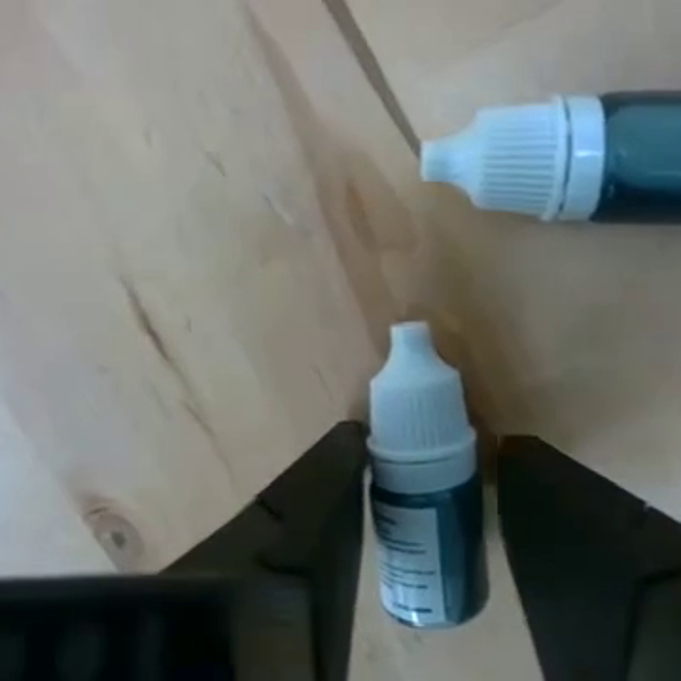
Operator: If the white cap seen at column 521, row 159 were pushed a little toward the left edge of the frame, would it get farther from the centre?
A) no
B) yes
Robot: A
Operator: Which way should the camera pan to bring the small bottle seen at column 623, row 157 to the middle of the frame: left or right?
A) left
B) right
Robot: B
